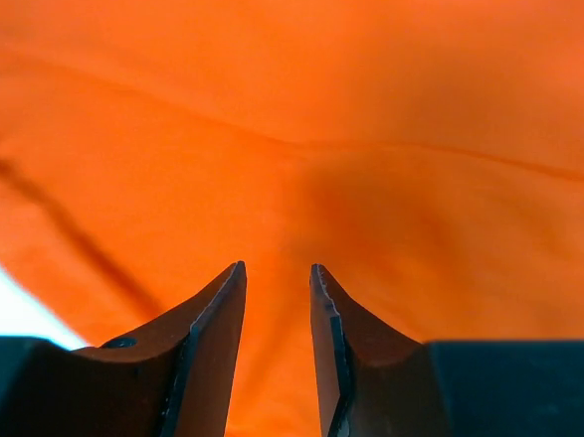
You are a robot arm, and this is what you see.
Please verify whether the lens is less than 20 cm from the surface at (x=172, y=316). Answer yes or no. yes
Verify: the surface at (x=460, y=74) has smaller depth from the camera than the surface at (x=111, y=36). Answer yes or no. yes
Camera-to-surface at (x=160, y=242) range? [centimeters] 26.2
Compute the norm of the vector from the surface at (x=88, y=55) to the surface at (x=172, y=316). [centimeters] 23.6
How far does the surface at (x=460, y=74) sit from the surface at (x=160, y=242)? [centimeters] 20.2
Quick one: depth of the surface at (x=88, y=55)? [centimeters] 25.8
